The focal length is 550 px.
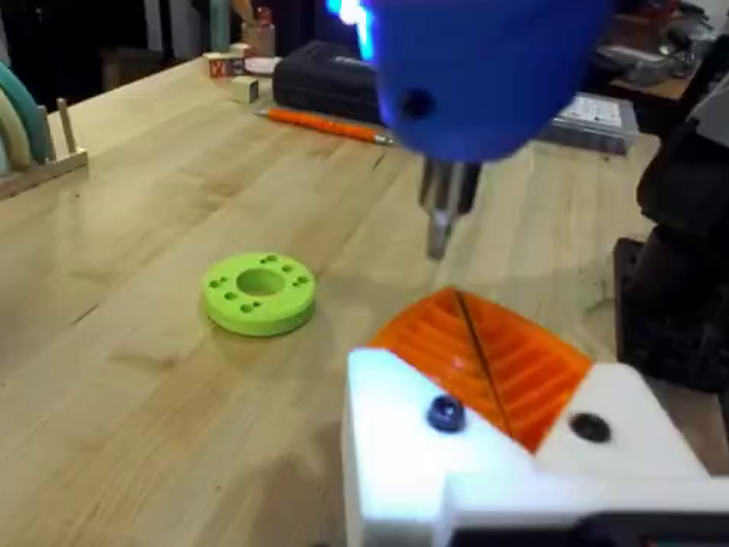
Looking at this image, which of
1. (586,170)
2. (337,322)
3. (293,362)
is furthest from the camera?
(586,170)

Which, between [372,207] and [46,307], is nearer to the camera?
[46,307]

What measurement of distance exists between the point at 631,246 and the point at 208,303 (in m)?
0.414

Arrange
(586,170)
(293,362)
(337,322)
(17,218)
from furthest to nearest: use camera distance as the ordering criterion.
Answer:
(586,170)
(17,218)
(337,322)
(293,362)

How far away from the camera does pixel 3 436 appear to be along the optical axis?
0.309 metres

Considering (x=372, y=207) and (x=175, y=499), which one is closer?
(x=175, y=499)

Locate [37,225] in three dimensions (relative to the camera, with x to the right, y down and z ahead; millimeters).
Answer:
(-300, -44, 488)

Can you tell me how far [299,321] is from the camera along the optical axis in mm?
419

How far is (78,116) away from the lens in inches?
27.67

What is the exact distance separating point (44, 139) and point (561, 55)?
0.574 meters

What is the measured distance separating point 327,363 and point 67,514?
184 mm

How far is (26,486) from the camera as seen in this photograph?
0.287 metres

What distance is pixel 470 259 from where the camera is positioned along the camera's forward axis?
1.753 ft

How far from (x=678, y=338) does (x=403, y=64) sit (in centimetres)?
43.3

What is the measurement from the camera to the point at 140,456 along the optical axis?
1.025 feet

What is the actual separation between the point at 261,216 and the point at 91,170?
0.669ft

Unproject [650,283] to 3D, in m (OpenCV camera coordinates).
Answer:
(0.227, 0.008, 0.458)

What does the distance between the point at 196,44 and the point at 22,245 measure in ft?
7.262

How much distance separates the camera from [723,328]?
0.406m

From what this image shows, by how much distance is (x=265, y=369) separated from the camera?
0.382m

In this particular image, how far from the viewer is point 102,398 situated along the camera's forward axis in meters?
0.341

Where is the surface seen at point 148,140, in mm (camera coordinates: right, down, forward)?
(-267, -164, 666)

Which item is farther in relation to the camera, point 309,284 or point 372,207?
point 372,207
